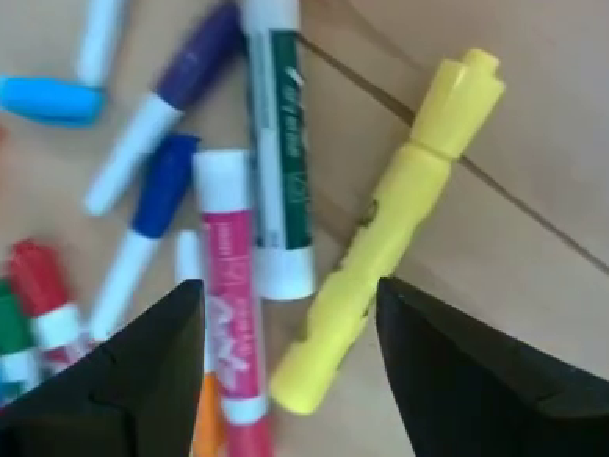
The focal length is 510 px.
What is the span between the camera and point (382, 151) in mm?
161

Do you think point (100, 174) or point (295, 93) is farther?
point (100, 174)

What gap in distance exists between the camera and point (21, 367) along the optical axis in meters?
0.185

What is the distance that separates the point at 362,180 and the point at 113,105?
8.9cm

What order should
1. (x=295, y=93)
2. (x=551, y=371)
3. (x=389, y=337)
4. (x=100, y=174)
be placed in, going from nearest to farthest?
(x=551, y=371) → (x=389, y=337) → (x=295, y=93) → (x=100, y=174)

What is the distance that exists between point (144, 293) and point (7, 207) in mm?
65

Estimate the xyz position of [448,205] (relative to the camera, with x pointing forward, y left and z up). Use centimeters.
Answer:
(16.2, -4.4, 0.7)

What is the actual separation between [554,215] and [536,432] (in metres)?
0.111

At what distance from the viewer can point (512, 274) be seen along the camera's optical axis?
164 millimetres

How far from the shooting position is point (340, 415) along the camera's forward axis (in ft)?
0.607

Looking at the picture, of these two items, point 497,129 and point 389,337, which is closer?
point 389,337

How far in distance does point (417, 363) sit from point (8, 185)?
168 millimetres

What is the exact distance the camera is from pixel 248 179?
0.515 ft

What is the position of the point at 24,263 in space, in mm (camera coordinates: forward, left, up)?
(176, 102, -13)

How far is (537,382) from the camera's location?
0.225 feet

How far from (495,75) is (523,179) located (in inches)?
1.24

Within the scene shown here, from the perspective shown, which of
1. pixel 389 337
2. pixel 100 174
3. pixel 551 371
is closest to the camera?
pixel 551 371

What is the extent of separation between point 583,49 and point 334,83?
69 millimetres

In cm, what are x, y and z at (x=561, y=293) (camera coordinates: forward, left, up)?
(16.3, -7.8, -2.0)

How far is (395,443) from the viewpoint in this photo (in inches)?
7.25

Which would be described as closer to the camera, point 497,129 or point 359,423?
point 497,129

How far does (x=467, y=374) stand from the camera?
76 mm

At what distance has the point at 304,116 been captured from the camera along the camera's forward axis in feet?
0.533
